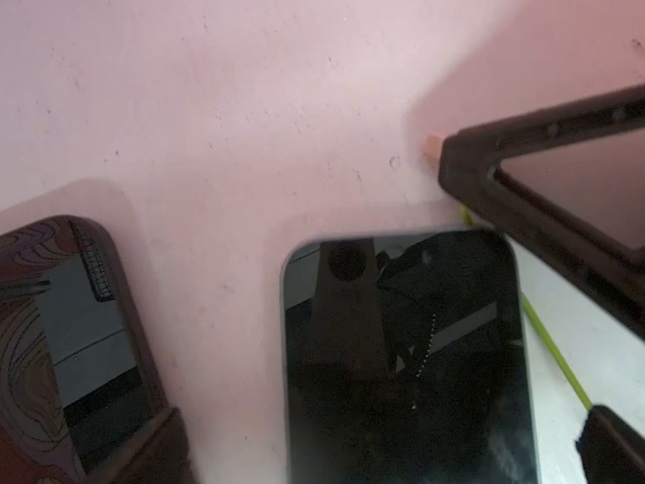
**Relative to my fingertips, how far to the side is the wired earphones at (557, 348), in cm?**
Right 5.7 cm

**how far sideways is the phone at (408, 400) from the tool tip
Measure in cm.**
Right 0.8 cm

